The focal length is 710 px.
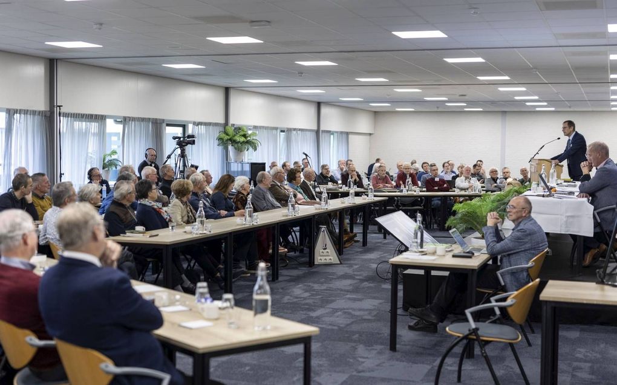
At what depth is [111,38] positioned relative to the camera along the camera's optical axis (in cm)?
1036

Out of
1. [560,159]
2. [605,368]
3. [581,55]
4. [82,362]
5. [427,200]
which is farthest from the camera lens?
[427,200]

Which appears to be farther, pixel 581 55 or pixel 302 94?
pixel 302 94

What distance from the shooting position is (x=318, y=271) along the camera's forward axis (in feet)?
30.8

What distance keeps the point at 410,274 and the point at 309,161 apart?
1641cm

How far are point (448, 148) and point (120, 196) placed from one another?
2185 centimetres

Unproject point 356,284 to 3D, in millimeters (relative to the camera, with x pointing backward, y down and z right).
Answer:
(-8406, 1096, 570)

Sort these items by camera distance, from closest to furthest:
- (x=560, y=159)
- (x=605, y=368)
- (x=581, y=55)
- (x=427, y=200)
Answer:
(x=605, y=368) → (x=560, y=159) → (x=581, y=55) → (x=427, y=200)

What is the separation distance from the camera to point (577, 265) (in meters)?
7.09

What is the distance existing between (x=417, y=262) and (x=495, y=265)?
5.25 feet

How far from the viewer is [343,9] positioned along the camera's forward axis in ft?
27.0

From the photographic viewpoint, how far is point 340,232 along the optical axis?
1079cm

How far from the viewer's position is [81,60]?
12805 millimetres

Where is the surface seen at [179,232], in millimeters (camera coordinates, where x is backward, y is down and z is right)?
(-7059, 397, -1285)

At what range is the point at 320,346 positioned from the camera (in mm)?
5738

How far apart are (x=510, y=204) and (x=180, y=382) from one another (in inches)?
140

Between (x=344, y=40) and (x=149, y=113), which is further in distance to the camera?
(x=149, y=113)

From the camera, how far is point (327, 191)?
49.7 ft

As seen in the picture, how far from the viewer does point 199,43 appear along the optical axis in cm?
1082

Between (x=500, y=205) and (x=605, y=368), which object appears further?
(x=500, y=205)

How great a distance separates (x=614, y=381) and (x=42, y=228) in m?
4.96

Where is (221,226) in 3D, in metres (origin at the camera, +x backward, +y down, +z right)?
(-7.70, 0.37, -0.94)

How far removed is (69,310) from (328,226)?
807 centimetres
